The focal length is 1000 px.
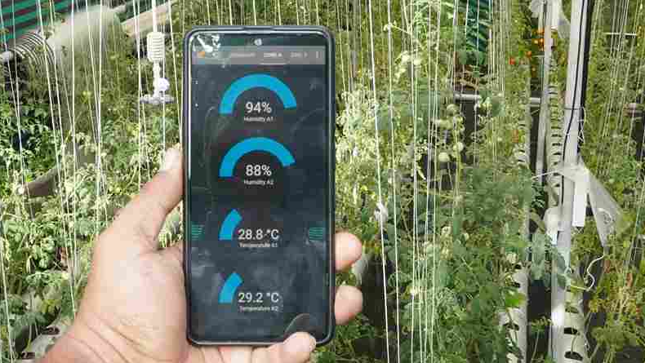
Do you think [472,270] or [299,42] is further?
[472,270]

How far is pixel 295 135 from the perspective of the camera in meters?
1.42

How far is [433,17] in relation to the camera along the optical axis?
6.78 meters

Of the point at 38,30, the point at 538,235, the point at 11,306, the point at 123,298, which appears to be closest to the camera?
the point at 123,298

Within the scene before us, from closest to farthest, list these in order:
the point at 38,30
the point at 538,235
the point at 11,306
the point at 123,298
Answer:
the point at 123,298 → the point at 538,235 → the point at 11,306 → the point at 38,30

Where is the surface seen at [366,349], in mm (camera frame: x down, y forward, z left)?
(689, 4135, -179)

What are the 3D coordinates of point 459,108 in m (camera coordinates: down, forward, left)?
(-0.39, 5.40, -0.74)

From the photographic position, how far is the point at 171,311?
1366 millimetres

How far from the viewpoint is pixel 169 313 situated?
1.36 meters

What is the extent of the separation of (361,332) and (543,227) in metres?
1.14

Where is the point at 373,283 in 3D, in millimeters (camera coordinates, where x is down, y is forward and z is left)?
(468, 4616, -234)

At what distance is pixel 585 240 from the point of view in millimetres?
4539

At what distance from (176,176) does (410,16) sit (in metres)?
3.80

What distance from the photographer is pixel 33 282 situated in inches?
149

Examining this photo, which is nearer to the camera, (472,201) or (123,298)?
(123,298)

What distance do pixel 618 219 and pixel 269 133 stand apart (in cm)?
191

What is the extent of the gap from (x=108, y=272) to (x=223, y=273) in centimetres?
17

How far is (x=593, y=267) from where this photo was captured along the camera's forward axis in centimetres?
480

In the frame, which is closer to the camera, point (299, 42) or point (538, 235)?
point (299, 42)

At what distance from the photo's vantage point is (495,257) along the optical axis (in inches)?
144

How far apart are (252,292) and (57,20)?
4743mm

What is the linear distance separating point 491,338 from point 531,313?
142 centimetres

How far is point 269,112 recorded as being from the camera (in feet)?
4.66
